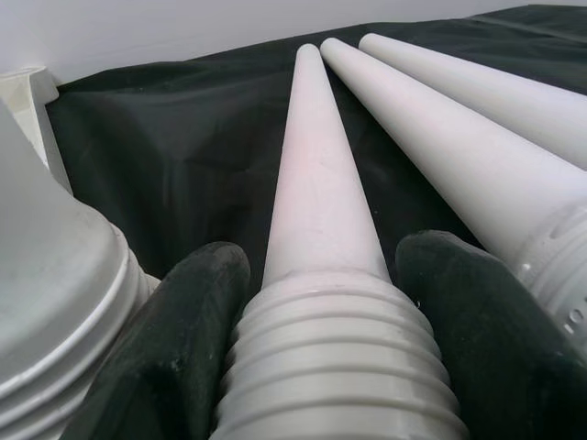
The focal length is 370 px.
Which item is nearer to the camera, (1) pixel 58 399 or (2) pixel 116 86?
(1) pixel 58 399

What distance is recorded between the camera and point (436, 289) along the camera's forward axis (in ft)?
0.250

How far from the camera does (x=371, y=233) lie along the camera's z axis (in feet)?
0.373

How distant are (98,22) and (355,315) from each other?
496 millimetres

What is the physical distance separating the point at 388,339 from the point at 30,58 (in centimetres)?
53.4

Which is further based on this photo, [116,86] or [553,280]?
[116,86]

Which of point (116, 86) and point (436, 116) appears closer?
point (436, 116)

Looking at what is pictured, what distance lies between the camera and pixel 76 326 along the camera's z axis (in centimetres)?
7.4

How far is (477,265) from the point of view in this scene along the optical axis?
0.069 m

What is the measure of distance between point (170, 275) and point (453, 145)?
0.438 feet

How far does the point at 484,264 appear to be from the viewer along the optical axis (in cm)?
6.9

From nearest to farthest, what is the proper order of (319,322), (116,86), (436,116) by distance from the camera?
(319,322), (436,116), (116,86)

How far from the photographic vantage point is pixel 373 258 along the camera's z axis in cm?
9.9

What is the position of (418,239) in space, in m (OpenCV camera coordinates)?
(0.031, 0.006, 0.092)

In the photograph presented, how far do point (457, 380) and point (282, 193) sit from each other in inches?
3.29

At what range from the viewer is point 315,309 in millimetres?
66

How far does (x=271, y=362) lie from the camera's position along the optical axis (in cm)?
6.2

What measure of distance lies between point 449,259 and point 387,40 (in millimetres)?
337

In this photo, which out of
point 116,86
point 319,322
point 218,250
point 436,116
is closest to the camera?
point 319,322

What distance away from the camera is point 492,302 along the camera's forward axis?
6.2cm

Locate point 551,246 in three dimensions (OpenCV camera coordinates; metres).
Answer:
(0.064, 0.008, 0.091)

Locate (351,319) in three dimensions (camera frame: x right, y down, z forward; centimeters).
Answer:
(1.0, 1.9, 6.5)

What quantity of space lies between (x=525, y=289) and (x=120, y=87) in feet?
1.411
